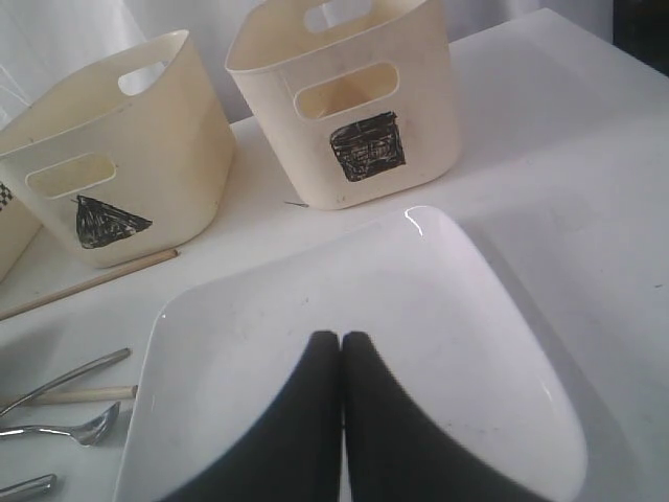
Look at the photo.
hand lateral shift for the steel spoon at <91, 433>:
166mm to the left
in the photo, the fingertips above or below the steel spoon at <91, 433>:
above
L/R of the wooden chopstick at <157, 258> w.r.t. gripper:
left
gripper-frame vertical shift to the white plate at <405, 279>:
89mm down
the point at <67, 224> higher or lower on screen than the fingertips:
higher
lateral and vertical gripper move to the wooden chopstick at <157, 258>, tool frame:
172mm to the left, then 132mm down
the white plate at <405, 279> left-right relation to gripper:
right
